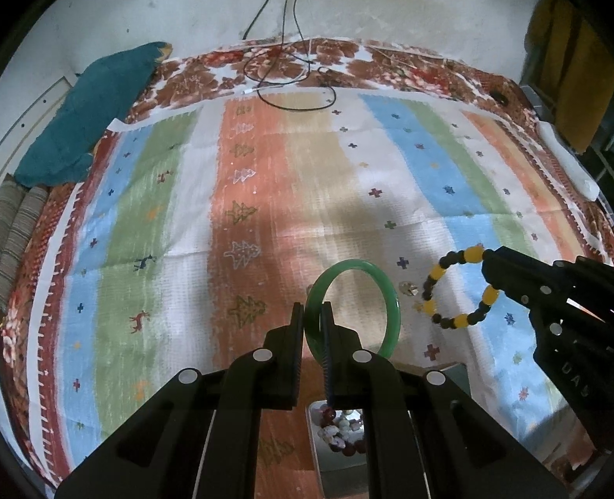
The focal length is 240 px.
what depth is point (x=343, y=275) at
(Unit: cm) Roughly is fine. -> About 27 cm from the camera.
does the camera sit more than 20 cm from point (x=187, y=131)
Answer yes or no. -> yes
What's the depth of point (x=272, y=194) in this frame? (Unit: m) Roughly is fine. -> About 0.32 m from the camera.
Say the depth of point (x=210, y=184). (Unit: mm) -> Roughly 330 mm.
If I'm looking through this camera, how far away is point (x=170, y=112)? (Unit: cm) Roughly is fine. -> About 46 cm.
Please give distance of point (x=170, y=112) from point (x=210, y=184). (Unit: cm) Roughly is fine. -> Looks like 34 cm.
